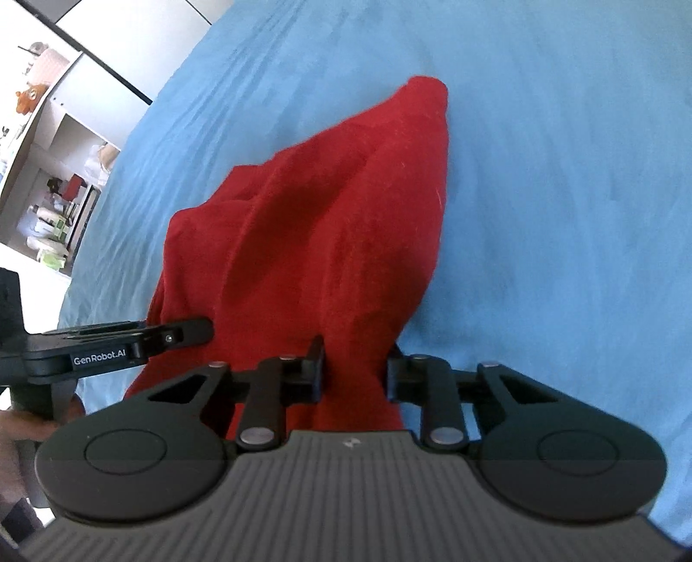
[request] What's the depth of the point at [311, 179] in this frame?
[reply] Relative to the camera, the point at [311, 179] sits at a depth of 19.5 cm.
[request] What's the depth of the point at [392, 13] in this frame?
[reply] Relative to the camera, the point at [392, 13] sits at a depth of 33.3 cm.
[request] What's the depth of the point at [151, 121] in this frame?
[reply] Relative to the camera, the point at [151, 121] sits at a depth of 56.9 cm.
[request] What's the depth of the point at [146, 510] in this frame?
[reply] Relative to the camera, the point at [146, 510] sits at a depth of 3.5 cm.
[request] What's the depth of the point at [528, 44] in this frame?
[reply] Relative to the camera, the point at [528, 44] sits at a depth of 21.8 cm.
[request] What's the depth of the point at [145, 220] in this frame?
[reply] Relative to the camera, the point at [145, 220] sits at a depth of 38.8 cm.
